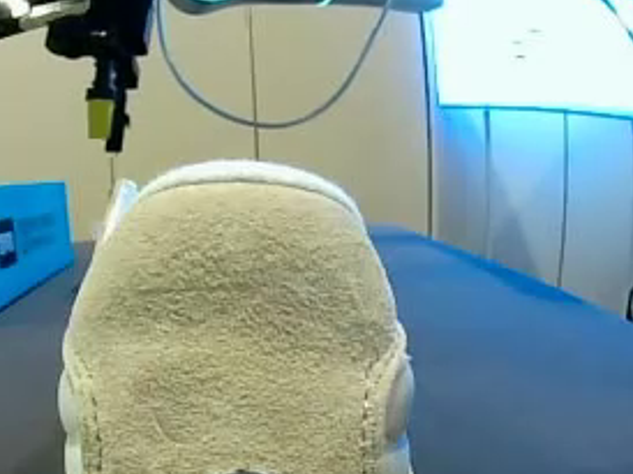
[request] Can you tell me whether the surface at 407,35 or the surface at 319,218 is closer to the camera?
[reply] The surface at 319,218.
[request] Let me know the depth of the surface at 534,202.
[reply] 2414 mm.
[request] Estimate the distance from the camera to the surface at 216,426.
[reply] 86 mm.
